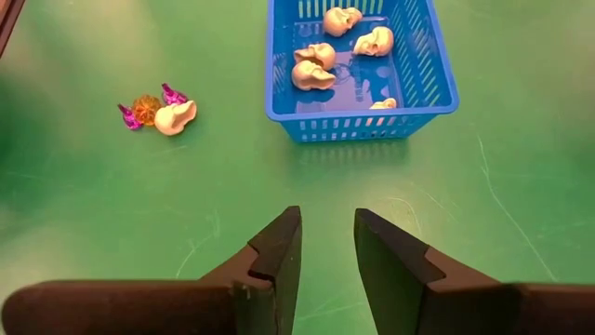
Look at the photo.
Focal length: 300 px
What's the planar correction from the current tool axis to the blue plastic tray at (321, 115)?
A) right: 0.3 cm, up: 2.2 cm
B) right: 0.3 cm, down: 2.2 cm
A
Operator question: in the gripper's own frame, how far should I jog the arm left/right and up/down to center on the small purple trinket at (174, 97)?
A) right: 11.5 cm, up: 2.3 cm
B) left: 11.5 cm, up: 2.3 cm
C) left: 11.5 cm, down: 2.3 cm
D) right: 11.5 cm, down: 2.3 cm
B
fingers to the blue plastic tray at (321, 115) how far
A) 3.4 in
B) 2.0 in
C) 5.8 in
A
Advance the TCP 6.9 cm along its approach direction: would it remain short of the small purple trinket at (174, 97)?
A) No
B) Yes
B
